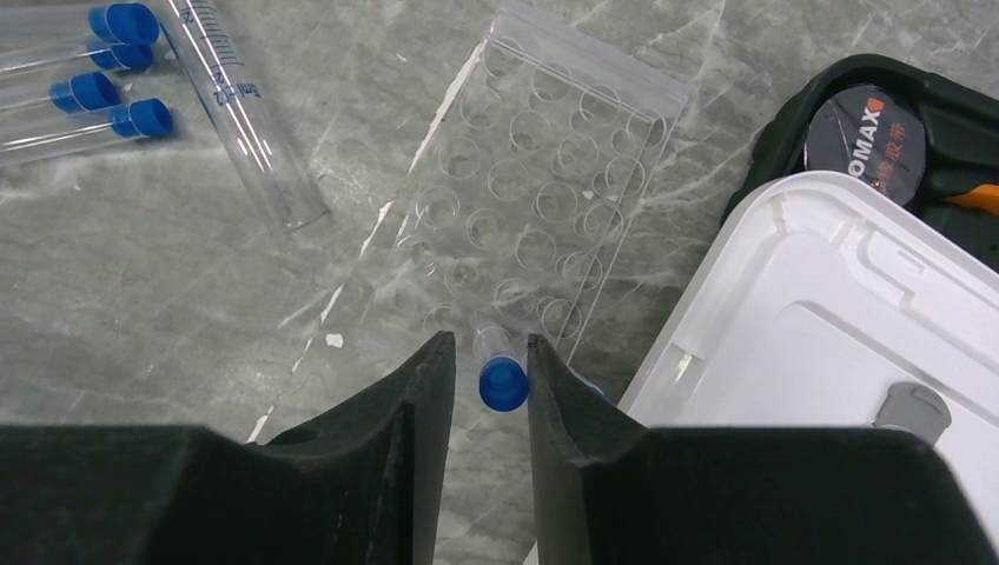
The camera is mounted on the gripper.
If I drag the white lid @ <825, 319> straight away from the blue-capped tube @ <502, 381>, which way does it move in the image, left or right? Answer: Right.
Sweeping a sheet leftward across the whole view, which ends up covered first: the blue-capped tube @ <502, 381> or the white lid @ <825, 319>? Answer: The white lid.
